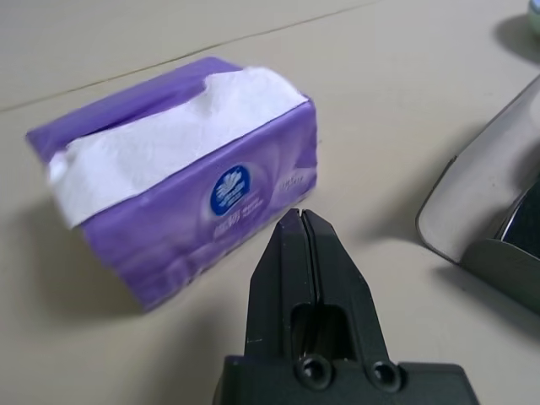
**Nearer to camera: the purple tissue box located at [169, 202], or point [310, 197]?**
purple tissue box located at [169, 202]

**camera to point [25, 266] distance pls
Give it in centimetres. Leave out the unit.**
18.6

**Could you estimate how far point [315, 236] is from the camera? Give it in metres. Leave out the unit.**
0.100

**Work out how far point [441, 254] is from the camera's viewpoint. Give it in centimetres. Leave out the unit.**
17.1

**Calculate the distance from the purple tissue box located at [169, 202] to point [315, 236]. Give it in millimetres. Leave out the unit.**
63

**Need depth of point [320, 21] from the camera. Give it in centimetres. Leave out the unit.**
40.9

